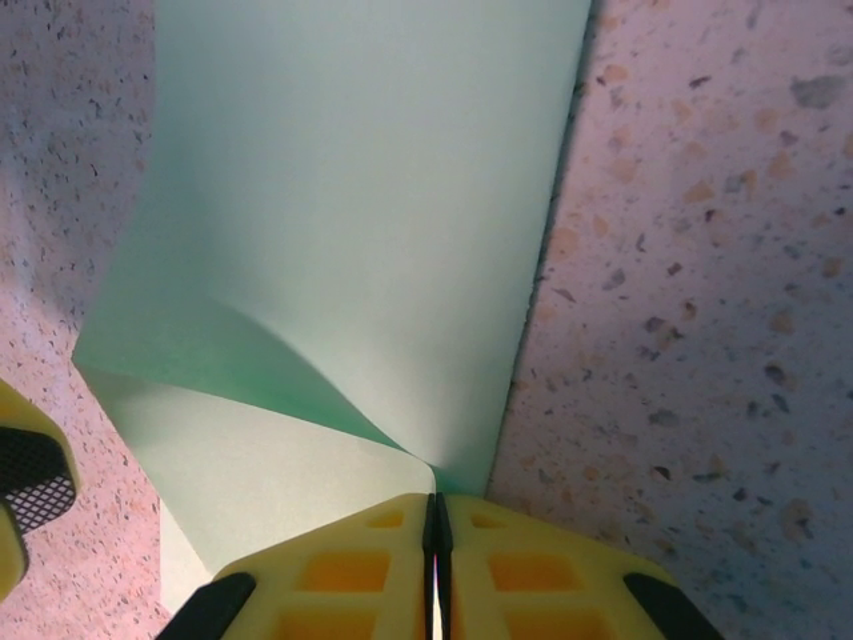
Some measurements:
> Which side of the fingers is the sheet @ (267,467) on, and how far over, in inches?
Left: 1.5 in
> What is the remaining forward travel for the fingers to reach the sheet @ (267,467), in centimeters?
About 2.6 cm
